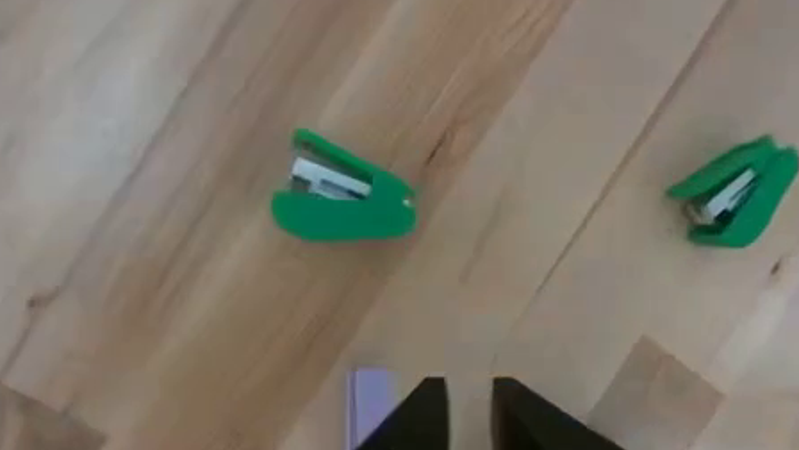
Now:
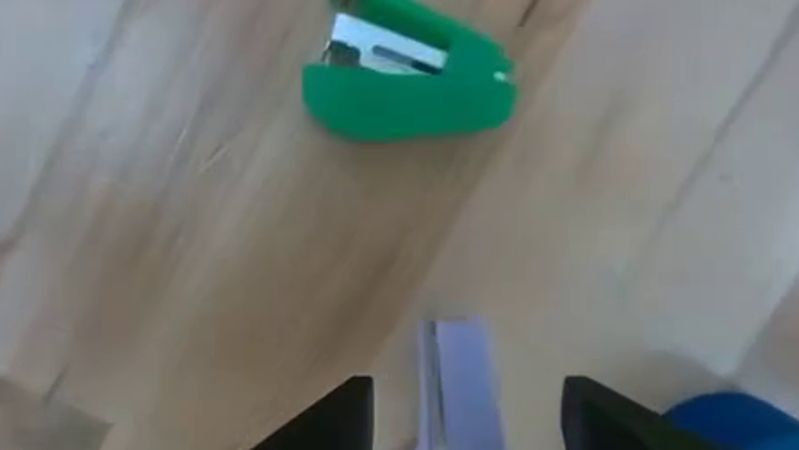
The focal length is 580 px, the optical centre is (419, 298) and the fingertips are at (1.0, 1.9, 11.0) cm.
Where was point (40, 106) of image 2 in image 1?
[85, 205]
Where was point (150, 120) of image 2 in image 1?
[163, 217]
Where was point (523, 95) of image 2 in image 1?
[426, 212]
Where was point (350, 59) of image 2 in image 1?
[304, 188]
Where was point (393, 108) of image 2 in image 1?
[332, 220]
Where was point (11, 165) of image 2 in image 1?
[61, 244]
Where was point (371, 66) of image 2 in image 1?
[319, 192]
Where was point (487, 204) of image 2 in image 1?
[399, 287]
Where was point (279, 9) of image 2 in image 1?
[258, 149]
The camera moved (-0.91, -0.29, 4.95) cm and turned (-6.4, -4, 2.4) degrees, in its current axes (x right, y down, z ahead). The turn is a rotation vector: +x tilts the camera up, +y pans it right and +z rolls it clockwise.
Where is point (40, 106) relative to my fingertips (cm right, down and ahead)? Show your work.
In image 1: (85, 205)
Lens distortion: small
With the camera's turn undone = (85, 205) rotated by (6.4, 4, -2.4) degrees = (125, 155)
Parallax in x = 125 − 40 = 85 px
Pixels from centre = 125 − 419 = -294 px
Depth = (focal length × move right − pixels from centre × move ahead) ÷ parallax = (580 × (-0.91) − (-294) × 4.95) ÷ 85 = (-527.8 − (-1455.3)) ÷ 85 = 927.5 ÷ 85 = 10.9 cm
Right of the camera = (x − centre x) × depth ÷ focal length = (40 − 419) × 10.9 ÷ 580 = -7.1 cm
Down from the camera = (y − centre y) × depth ÷ focal length = (106 − 298) × 10.9 ÷ 580 = -3.6 cm
Offset = (right, down, depth) − fingertips = (-7.1, -3.6, 10.9) − (1.0, 1.9, 11.0) = (-8.1, -5.5, -0.1) cm
Between the fingers? no
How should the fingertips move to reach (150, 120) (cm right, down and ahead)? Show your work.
In image 1: (163, 217)
Lens distortion: small
With the camera's turn undone = (163, 217) rotated by (6.4, 4, -2.4) degrees = (201, 163)
Parallax in x = 201 − 150 = 51 px
Pixels from centre = 201 − 419 = -218 px
Depth = (focal length × move right − pixels from centre × move ahead) ÷ parallax = (580 × (-0.91) − (-218) × 4.95) ÷ 51 = (-527.8 − (-1079.1)) ÷ 51 = 551.3 ÷ 51 = 10.8 cm
Right of the camera = (x − centre x) × depth ÷ focal length = (150 − 419) × 10.8 ÷ 580 = -5.0 cm
Down from the camera = (y − centre y) × depth ÷ focal length = (120 − 298) × 10.8 ÷ 580 = -3.3 cm
Offset = (right, down, depth) − fingertips = (-5.0, -3.3, 10.8) − (1.0, 1.9, 11.0) = (-6.0, -5.2, -0.2) cm
Between the fingers? no
